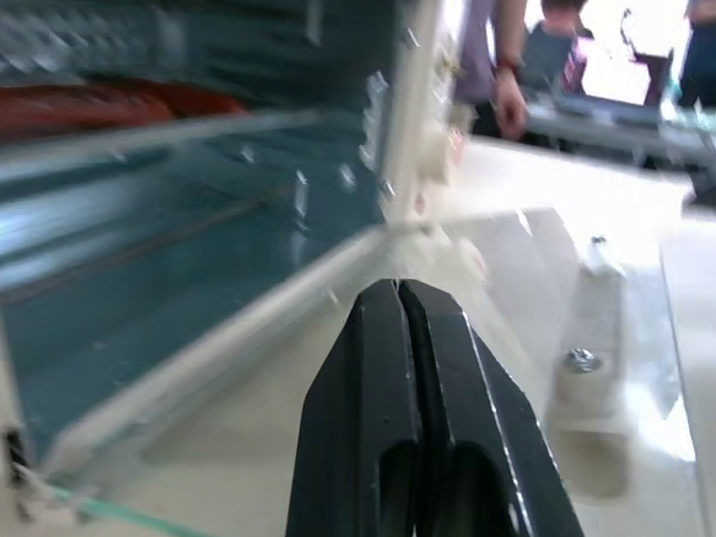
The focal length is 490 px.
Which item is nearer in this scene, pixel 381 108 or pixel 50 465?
pixel 50 465

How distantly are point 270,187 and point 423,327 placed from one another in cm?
33.5

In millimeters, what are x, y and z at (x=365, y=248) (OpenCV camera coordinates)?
(5, -14, 347)

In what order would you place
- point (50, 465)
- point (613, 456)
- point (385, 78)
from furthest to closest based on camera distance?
point (385, 78) > point (613, 456) > point (50, 465)

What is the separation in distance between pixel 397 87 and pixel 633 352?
236 millimetres

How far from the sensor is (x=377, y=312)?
0.077 m

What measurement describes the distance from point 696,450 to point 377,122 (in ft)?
0.908

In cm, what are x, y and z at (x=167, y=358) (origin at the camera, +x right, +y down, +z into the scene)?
(-8.9, 4.2, 22.8)

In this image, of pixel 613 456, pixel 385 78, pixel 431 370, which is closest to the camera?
pixel 431 370

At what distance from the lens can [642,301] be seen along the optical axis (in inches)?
14.94

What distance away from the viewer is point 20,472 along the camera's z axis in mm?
146

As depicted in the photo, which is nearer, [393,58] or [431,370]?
[431,370]

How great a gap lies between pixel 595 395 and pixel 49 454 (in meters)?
0.259

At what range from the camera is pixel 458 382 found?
0.211 ft

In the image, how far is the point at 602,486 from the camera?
22.0 cm

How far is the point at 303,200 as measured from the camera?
390 mm

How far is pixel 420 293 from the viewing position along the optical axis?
0.082 meters

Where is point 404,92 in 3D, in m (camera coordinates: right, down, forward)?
(0.031, -0.118, 0.324)

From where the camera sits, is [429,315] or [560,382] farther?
[560,382]

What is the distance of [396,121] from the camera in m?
0.337

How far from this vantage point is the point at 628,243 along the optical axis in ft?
1.562

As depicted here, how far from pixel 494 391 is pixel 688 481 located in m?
0.233
